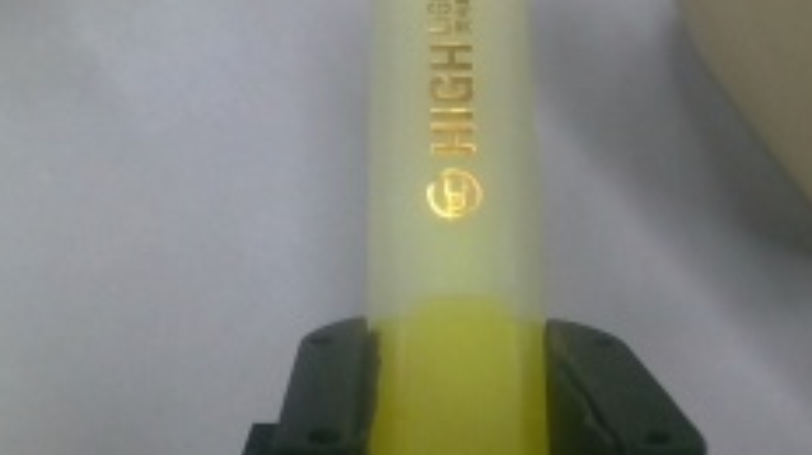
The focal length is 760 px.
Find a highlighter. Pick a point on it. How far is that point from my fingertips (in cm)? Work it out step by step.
Where the fingertips would meet: pixel (447, 379), depth: about 11.2 cm
Highlighter: pixel (456, 446), depth: about 8.2 cm
Forward = object depth - fingertip depth = 8.2 - 11.2 = -3.0 cm
Right of the fingertips: about -0.1 cm
Down from the fingertips: about 0.5 cm
Total distance = sqrt(forward^2 + right^2 + down^2) = sqrt((-3.0)^2 + (-0.1)^2 + 0.5^2) = 3.0 cm
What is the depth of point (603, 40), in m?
0.17
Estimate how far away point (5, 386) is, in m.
0.15
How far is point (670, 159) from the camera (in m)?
0.16
